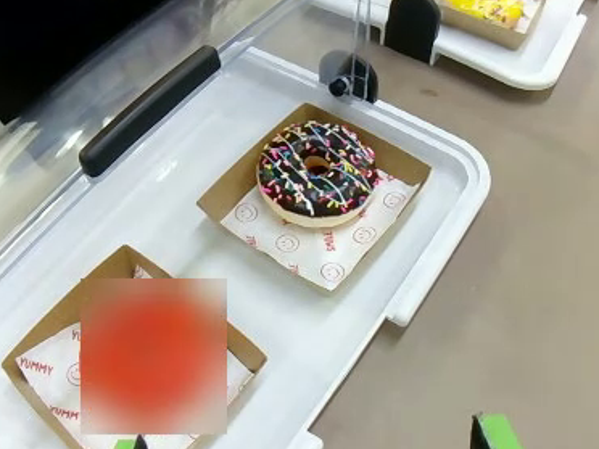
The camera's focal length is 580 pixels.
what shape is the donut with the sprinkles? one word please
ring
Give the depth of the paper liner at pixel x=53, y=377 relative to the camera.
approximately 381 mm
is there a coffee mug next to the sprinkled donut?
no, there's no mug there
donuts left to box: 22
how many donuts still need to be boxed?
22 donuts
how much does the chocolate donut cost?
i can't tell its price from the photo.
